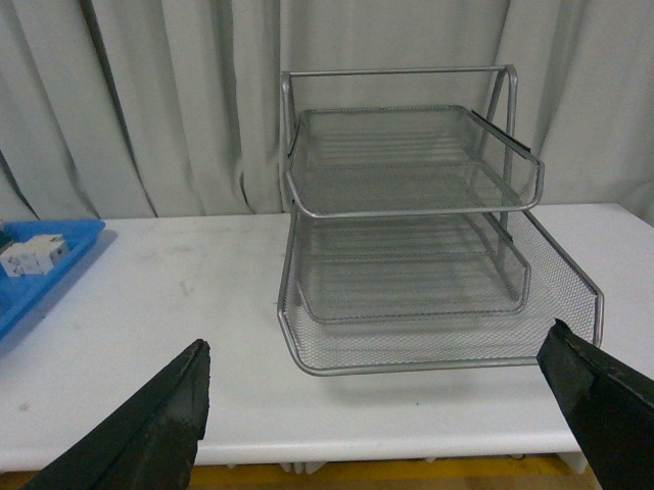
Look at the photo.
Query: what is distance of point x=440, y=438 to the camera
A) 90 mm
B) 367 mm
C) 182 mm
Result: B)
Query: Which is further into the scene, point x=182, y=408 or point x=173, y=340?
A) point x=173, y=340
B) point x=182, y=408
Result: A)
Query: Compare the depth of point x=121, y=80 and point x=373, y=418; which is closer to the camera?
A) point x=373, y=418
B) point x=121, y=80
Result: A)
